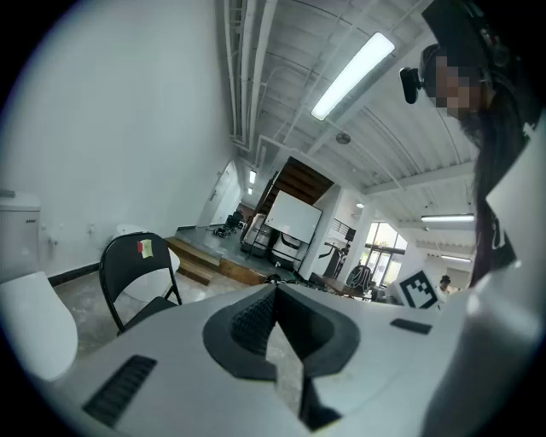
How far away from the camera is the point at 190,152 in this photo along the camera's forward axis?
1.558m

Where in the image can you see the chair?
(137, 277)

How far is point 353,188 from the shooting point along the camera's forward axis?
8.933 ft

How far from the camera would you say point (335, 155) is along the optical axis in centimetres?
236.0

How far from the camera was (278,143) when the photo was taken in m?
2.336

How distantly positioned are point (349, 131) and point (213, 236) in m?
3.739

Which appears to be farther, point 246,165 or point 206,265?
point 246,165

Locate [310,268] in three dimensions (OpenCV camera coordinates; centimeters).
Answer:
(76.8, 108.0, 270.9)

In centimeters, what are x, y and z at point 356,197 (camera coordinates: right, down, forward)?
(209.8, -58.0, 301.3)

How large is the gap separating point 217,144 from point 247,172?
7.666 feet

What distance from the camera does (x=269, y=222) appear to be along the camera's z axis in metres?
2.926

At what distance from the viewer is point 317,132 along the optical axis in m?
2.012

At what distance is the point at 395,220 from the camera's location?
122.16 inches

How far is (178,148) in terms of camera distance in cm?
128.0

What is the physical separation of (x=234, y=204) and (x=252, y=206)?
709 millimetres

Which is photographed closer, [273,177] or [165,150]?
[165,150]

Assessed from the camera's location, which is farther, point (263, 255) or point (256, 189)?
point (256, 189)

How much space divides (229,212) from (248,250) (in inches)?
86.81
